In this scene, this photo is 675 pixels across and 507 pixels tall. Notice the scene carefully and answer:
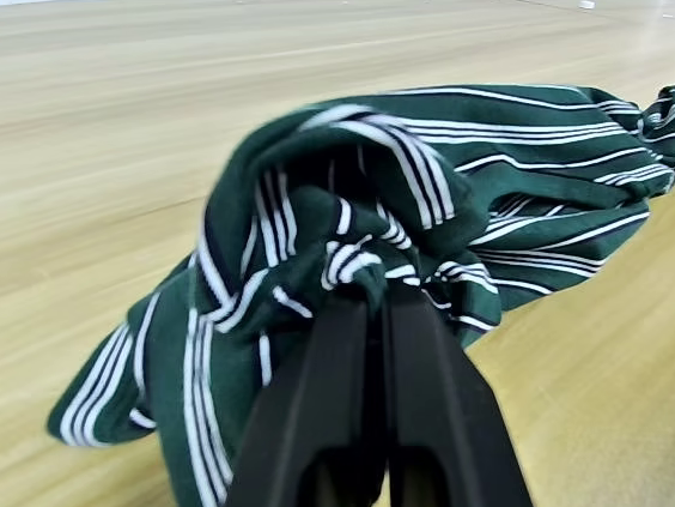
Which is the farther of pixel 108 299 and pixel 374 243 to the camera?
pixel 108 299

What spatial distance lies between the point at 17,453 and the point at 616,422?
0.21m

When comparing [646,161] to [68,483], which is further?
[646,161]

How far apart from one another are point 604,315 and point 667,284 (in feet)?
0.16

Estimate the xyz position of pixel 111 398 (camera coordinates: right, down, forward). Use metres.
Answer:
(-0.067, 0.043, 0.106)

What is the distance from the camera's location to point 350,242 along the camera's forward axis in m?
0.09

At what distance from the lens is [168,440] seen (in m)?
0.09

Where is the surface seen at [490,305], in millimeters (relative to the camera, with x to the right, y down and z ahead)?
(51, 17, 119)

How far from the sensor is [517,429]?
0.12 metres

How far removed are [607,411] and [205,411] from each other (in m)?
0.14

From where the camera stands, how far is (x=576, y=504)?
0.350ft

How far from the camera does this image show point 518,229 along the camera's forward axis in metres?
0.16

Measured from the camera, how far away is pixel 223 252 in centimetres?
8.4

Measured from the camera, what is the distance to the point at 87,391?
11.1 centimetres

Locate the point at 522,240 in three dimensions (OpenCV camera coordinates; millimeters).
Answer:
(82, -6, 159)

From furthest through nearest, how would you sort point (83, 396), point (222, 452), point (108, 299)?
point (108, 299) > point (83, 396) > point (222, 452)

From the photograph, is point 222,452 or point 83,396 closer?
point 222,452

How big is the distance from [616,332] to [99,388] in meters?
0.20

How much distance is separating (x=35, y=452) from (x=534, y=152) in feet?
0.72

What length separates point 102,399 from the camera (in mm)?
108

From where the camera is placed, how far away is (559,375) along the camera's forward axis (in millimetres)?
140

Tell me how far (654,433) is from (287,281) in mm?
146

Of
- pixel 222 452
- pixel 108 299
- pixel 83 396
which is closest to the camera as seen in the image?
pixel 222 452
